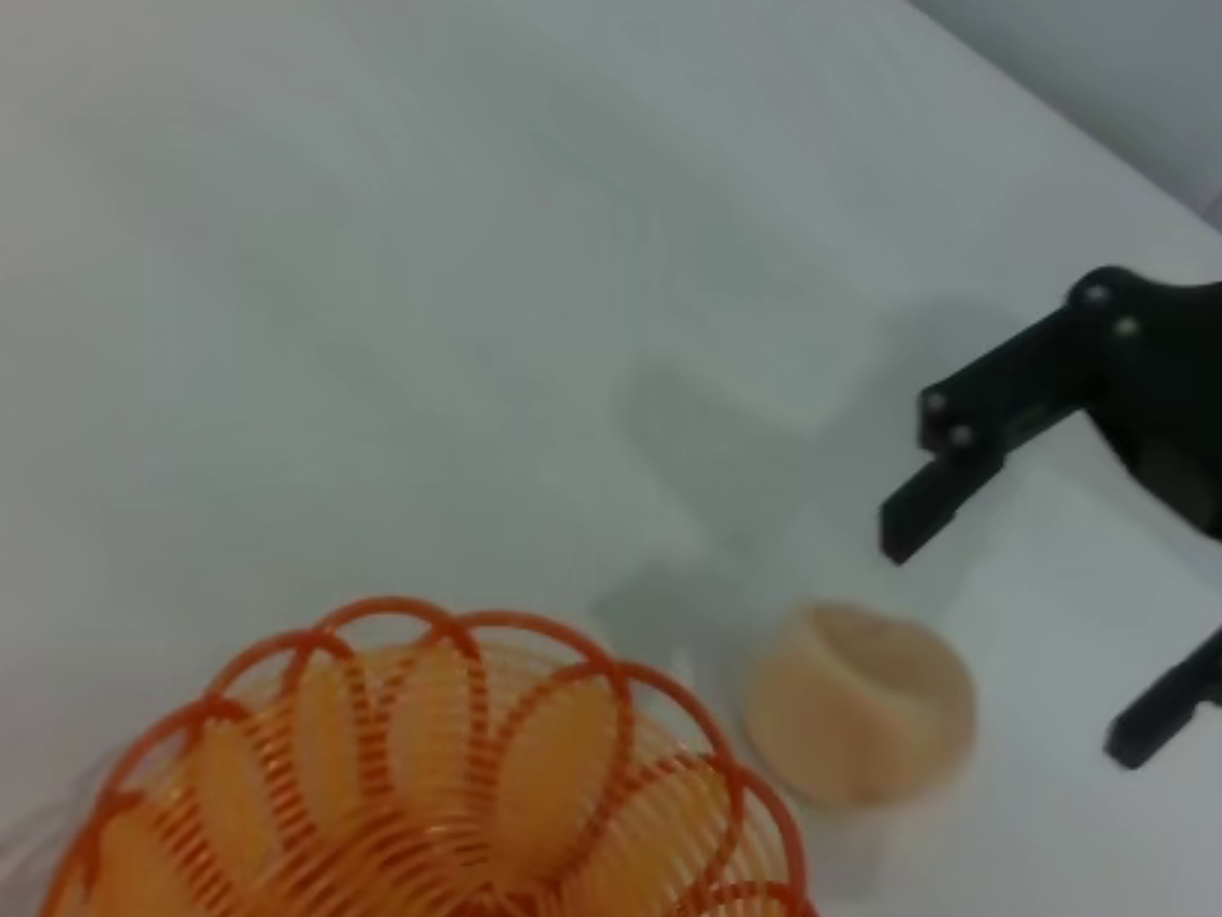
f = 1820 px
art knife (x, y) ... no art knife in this image
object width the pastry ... 2.3 in
